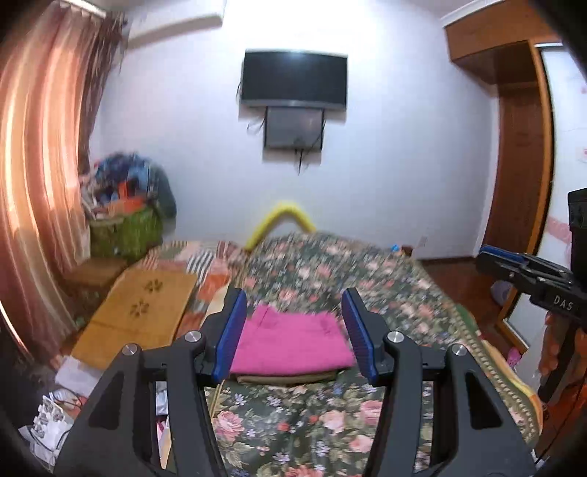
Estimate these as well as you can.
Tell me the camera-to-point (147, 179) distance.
1.27 m
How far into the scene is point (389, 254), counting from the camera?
0.86 m
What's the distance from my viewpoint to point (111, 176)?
1.16 m
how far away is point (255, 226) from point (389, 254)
1.09 m
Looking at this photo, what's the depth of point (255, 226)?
1.70 m
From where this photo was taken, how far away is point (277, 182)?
1.59 m
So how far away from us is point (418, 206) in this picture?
1.74 m
